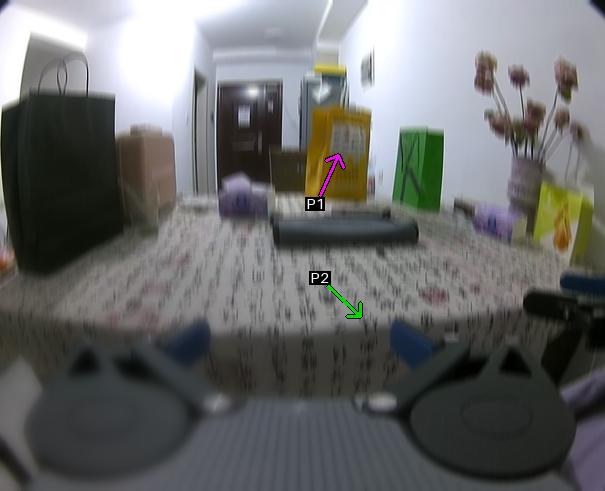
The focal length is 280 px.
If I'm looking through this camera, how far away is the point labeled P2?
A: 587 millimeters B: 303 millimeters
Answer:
B
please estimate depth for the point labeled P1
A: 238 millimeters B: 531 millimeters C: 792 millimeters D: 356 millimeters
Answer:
C
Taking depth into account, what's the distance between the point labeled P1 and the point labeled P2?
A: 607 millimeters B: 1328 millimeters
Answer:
A
